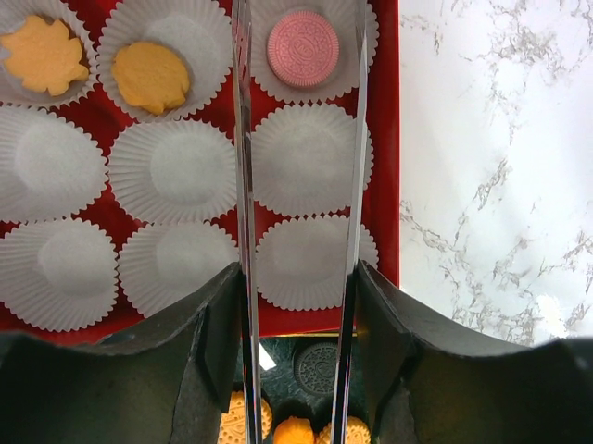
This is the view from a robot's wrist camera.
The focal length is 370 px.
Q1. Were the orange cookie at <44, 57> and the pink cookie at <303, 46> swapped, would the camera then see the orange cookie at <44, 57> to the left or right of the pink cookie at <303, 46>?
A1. right

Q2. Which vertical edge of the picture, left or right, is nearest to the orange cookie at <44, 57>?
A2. left

